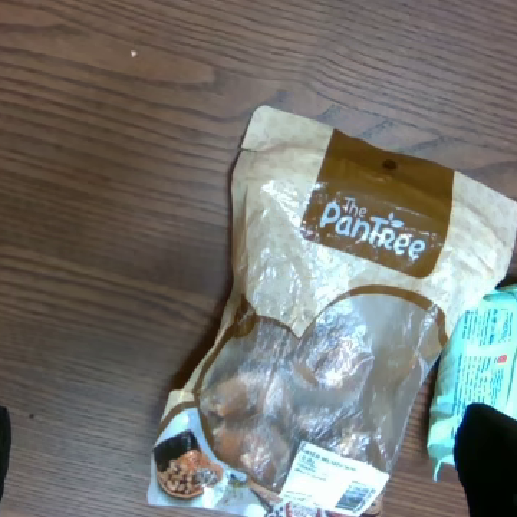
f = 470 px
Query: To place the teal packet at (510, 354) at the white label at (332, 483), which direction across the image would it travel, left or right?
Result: left
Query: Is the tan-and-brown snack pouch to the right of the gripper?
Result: yep
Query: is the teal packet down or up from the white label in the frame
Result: up
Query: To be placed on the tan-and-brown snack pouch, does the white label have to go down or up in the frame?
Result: up
